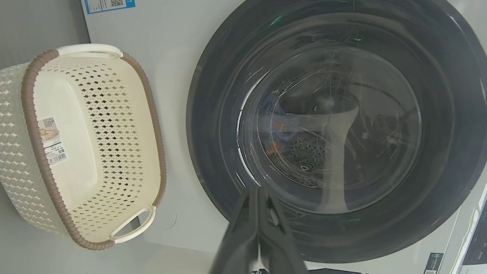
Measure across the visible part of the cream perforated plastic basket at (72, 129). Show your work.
Actual size ≈ 26.1 cm
Edge pixels: (46, 51), (111, 245)
Size in the image = √((111 - 46)² + (245 - 51)²) = 205 px
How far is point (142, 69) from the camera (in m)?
0.413
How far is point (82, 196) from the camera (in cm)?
44.9
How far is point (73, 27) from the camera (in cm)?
42.3
